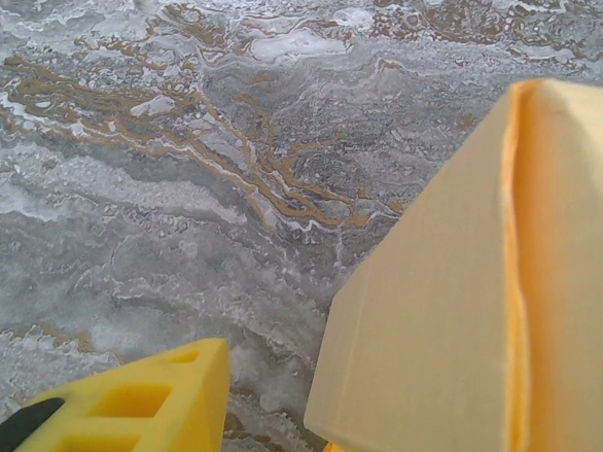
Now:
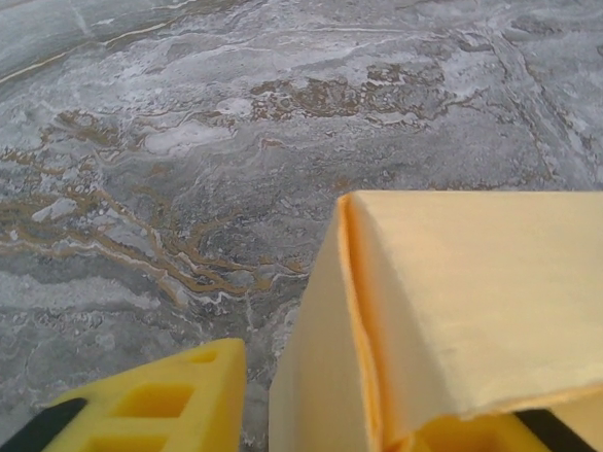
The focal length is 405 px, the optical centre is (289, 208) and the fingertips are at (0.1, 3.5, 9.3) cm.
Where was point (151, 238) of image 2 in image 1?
[246, 150]
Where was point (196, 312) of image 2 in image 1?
[282, 236]
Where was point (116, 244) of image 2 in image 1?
[209, 151]
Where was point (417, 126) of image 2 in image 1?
[571, 66]
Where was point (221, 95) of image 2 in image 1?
[340, 3]
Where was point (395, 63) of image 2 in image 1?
out of view
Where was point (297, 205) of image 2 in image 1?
[410, 139]
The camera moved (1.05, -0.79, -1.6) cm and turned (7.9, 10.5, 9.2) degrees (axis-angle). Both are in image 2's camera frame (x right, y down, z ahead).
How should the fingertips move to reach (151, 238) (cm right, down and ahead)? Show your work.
Match in image 1: (246, 150)
Lens distortion: small
Without the rotation = (246, 150) rotated by (-7.9, -10.5, -9.2) degrees = (165, 219)
Parallax in y = 219 - 238 = -19 px
Pixels from centre = 219 - 208 = 11 px
Depth = (focal length × move down - pixels from centre × move ahead) / parallax = (405 × (-0.79) - 11 × (-1.6)) / (-19) = (-319.95 - (-17.6)) / (-19) = -302.35 / (-19) = 15.9 cm
Right of the camera = (x - centre x) × depth / focal length = (151 - 289) × 15.9 / 405 = -5.4 cm
Down from the camera = (y - centre y) × depth / focal length = (238 - 208) × 15.9 / 405 = 1.2 cm
From the fingertips = (right, down, depth) - fingertips = (-5.4, 1.2, 15.9) - (0.1, 3.5, 9.3) = (-5.5, -2.3, 6.6) cm
If I closed now, would that point be between the fingertips? no
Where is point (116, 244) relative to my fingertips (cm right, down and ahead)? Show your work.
Match in image 1: (209, 151)
Lens distortion: small
Without the rotation = (209, 151) rotated by (-7.9, -10.5, -9.2) degrees = (125, 226)
Parallax in y = 226 - 244 = -18 px
Pixels from centre = 226 - 208 = 18 px
Depth = (focal length × move down - pixels from centre × move ahead) / parallax = (405 × (-0.79) - 18 × (-1.6)) / (-18) = (-319.95 - (-28.8)) / (-18) = -291.15 / (-18) = 16.2 cm
Right of the camera = (x - centre x) × depth / focal length = (116 - 289) × 16.2 / 405 = -6.9 cm
Down from the camera = (y - centre y) × depth / focal length = (244 - 208) × 16.2 / 405 = 1.4 cm
From the fingertips = (right, down, depth) - fingertips = (-6.9, 1.4, 16.2) - (0.1, 3.5, 9.3) = (-7.0, -2.1, 6.9) cm
If I closed now, would that point be between the fingertips? no
